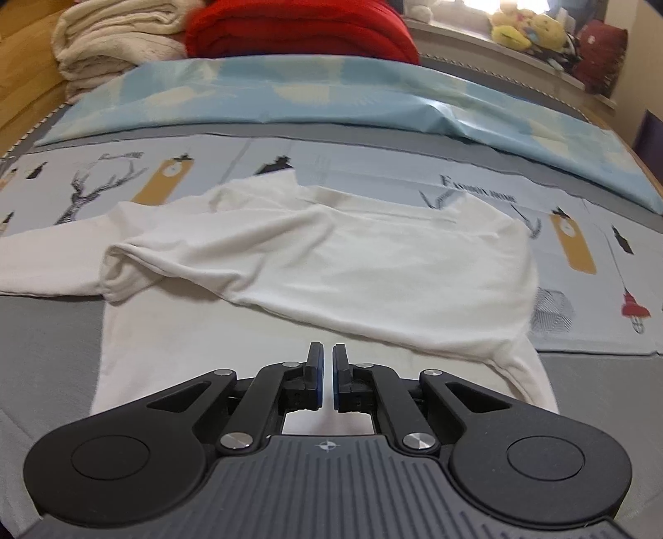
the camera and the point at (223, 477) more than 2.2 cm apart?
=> Yes.
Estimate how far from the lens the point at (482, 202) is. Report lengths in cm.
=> 38.2 cm.
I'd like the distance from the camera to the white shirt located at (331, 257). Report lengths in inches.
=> 12.5 in.
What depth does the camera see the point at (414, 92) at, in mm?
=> 567 mm.
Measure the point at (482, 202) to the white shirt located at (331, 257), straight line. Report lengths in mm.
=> 233 mm.
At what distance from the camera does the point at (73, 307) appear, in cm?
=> 26.3 cm.
